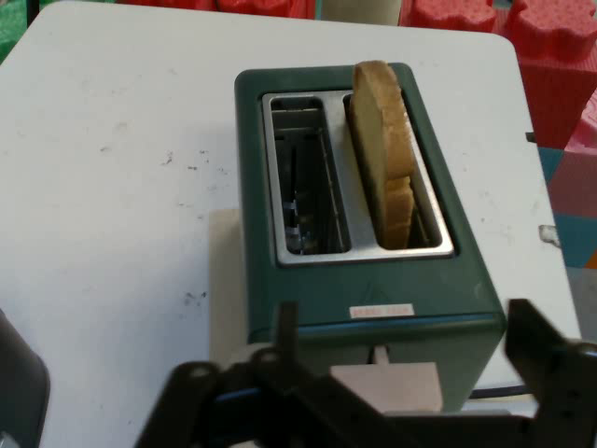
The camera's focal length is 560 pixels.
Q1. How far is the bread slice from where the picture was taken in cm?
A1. 29.4

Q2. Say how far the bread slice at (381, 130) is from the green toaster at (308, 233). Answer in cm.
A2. 14.6

